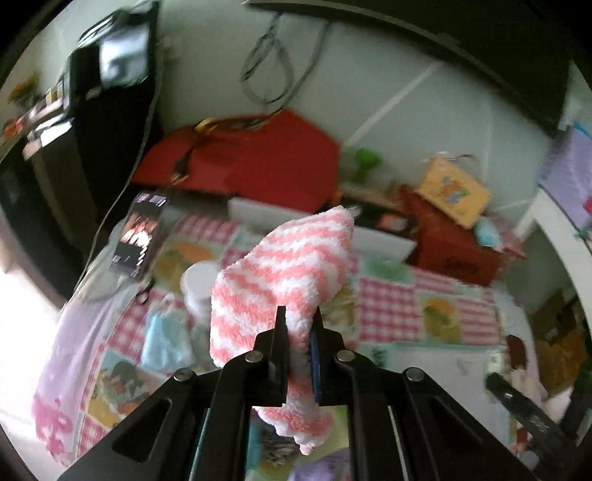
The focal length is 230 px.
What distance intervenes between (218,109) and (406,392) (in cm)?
76.1

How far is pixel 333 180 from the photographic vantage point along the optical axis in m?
0.466

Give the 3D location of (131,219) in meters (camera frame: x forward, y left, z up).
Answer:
(0.343, 0.307, 0.066)

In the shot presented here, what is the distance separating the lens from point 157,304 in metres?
0.304

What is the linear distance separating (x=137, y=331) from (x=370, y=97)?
741mm

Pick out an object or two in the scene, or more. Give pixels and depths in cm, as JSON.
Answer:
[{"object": "fluffy sock", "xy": [281, 281], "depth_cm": 13.3}]

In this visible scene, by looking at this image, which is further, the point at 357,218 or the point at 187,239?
the point at 357,218

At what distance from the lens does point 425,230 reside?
1.578 feet

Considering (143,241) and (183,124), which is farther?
(183,124)

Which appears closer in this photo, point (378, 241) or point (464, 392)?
point (464, 392)

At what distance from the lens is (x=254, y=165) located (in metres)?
0.402

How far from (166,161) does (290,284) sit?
0.536 m

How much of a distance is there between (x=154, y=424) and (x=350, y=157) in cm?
71.8

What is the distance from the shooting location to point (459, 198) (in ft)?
1.620

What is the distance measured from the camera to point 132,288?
1.020ft

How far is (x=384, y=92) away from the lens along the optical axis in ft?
1.550

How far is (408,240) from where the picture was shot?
0.448 metres

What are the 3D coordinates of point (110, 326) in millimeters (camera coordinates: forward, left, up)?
(252, 285, -111)
